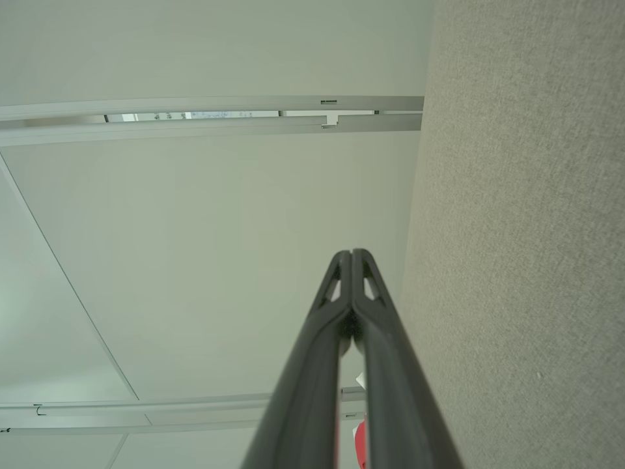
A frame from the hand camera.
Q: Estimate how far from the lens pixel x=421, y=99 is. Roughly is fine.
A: About 693 millimeters
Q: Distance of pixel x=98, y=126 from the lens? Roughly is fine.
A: About 739 millimeters
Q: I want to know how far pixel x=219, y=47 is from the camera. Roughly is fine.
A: About 666 millimeters
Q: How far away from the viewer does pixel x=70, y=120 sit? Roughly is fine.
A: About 741 millimeters
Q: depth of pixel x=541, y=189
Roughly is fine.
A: About 176 millimeters
